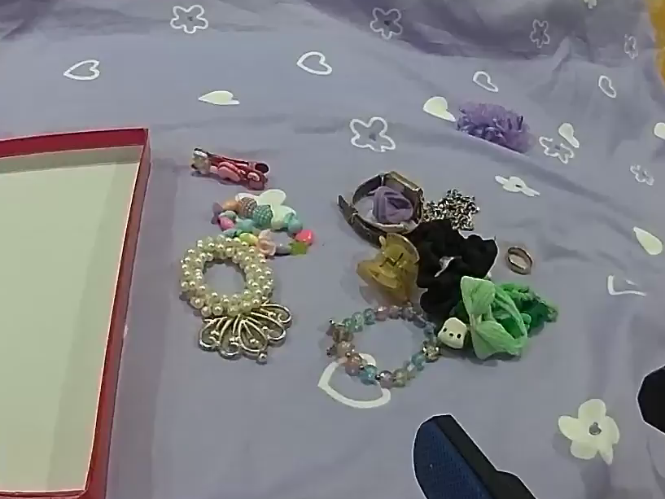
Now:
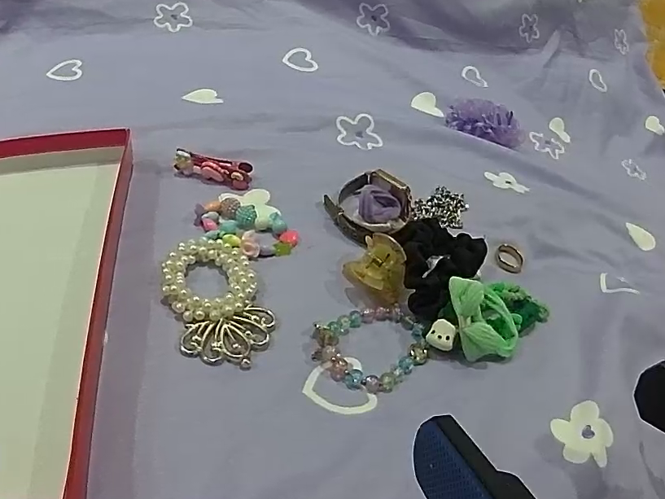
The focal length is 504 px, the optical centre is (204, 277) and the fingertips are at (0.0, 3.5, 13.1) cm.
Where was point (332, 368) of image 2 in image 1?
[347, 363]
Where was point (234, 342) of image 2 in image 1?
[251, 337]
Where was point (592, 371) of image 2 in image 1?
[601, 369]
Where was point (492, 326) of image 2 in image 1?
[502, 324]
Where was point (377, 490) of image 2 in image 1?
[389, 482]
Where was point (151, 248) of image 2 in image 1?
[170, 245]
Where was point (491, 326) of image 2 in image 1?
[501, 324]
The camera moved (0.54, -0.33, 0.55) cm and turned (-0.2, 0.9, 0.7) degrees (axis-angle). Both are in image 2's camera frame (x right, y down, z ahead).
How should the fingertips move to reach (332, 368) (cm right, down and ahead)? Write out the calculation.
In image 1: (347, 363)
Lens distortion: small
With the camera's turn undone = (347, 363) rotated by (0.2, -0.9, -0.7) degrees = (339, 359)
Disparity in y = 359 − 368 = -9 px, too small to triangulate
Estimated depth ≈ 24.4 cm
Right of the camera ≈ 6.4 cm
Down from the camera ≈ 4.6 cm
From the fingertips = (right, down, depth) − fingertips = (6.4, 4.6, 24.4) − (0.0, 3.5, 13.1) = (6.4, 1.1, 11.3) cm
Between the fingers? no
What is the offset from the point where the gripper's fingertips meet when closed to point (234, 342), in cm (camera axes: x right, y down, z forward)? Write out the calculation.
In image 1: (251, 337)
Lens distortion: small
With the camera's turn undone = (251, 337) rotated by (0.2, -0.9, -0.7) degrees = (244, 335)
Disparity in x = 244 − 234 = 10 px
Pixels from centre = 244 − 204 = 40 px
Depth = (focal length × move right − pixels from centre × move ahead) / disparity = (504 × 0.54 − 40 × 0.55) / 10 = (272.16 − 22) / 10 = 250.16 / 10 = 25.0 cm
Right of the camera = (x − centre x) × depth / focal length = (234 − 204) × 25.0 / 504 = 1.5 cm
Down from the camera = (y − centre y) × depth / focal length = (342 − 277) × 25.0 / 504 = 3.2 cm
From the fingertips = (right, down, depth) − fingertips = (1.5, 3.2, 25.0) − (0.0, 3.5, 13.1) = (1.5, -0.3, 11.9) cm
Between the fingers? no
